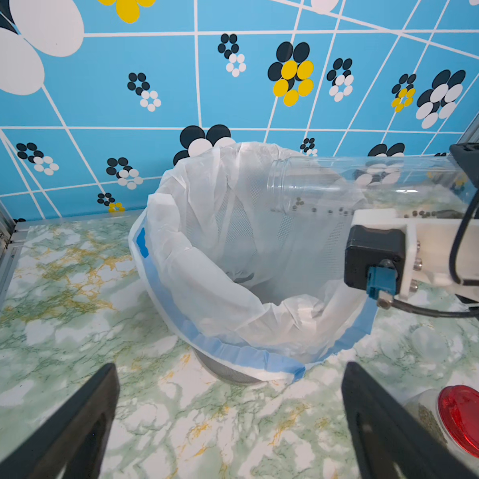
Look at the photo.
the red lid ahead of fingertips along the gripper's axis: 10.7 centimeters
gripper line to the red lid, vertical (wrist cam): 22.8 centimeters down
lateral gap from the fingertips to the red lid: 27.3 centimeters to the right
